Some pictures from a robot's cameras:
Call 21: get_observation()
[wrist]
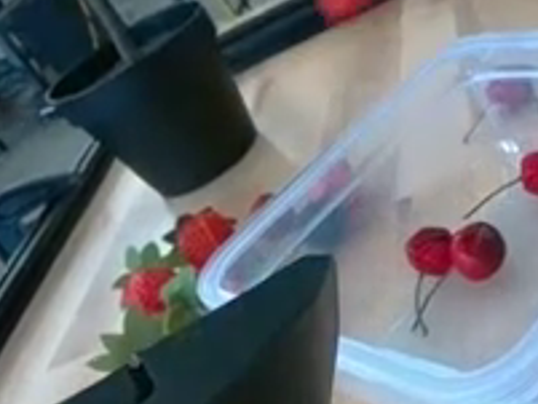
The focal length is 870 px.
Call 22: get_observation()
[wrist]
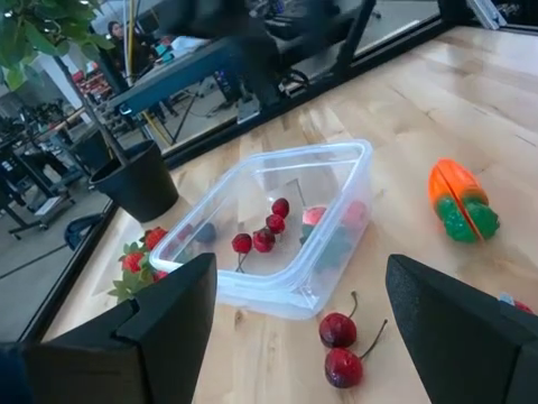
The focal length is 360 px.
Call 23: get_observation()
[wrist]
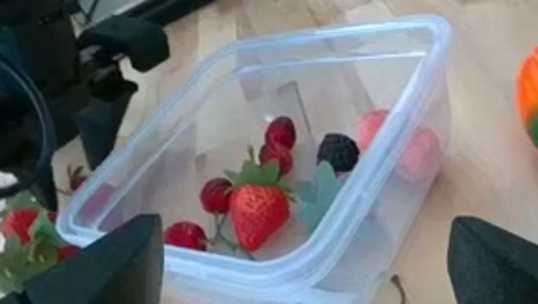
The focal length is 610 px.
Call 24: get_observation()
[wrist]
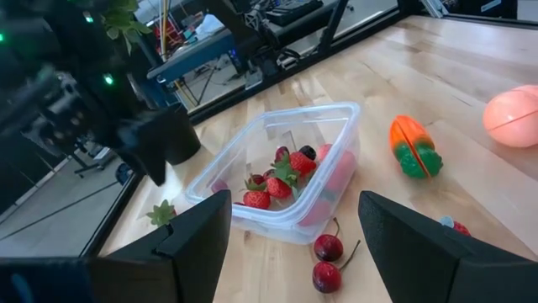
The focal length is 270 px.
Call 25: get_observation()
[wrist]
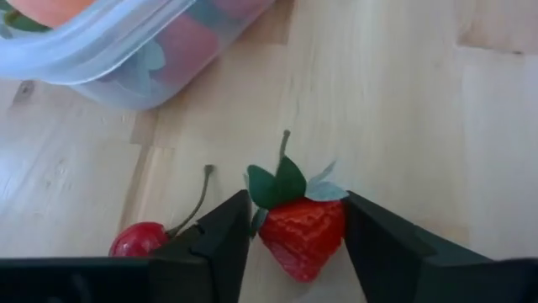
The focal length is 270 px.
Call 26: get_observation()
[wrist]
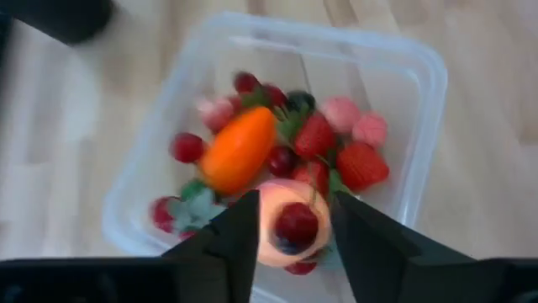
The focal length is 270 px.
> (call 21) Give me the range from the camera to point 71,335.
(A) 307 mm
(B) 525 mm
B
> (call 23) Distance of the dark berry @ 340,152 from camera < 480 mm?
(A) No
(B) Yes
B
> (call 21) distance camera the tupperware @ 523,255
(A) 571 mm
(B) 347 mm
B
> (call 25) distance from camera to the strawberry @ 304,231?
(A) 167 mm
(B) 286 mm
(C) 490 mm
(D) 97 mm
D
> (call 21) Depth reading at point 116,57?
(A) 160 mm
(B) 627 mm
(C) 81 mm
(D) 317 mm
B
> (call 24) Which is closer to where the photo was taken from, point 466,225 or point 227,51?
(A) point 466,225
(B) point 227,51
A
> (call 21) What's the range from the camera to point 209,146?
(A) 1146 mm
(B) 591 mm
B
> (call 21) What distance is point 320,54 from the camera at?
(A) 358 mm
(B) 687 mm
B
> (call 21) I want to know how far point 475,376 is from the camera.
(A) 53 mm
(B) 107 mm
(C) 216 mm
C
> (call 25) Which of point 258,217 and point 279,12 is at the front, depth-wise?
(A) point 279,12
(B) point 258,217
B
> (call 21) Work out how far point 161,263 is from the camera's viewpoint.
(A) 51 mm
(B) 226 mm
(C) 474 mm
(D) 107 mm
C
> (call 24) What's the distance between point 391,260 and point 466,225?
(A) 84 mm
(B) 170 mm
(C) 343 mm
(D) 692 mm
B
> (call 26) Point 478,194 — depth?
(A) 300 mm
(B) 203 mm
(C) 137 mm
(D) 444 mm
B
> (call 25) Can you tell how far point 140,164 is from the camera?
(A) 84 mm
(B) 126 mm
B
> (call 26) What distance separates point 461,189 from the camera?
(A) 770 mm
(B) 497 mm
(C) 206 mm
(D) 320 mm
C
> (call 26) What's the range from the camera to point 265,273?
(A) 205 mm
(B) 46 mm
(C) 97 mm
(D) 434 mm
A
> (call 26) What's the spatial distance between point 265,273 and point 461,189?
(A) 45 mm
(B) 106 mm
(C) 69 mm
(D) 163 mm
D
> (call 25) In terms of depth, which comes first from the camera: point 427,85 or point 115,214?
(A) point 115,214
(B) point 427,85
A
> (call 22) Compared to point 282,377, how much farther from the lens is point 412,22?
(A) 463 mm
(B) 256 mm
A
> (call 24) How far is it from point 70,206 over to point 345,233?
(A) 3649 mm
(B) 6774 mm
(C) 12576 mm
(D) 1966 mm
A
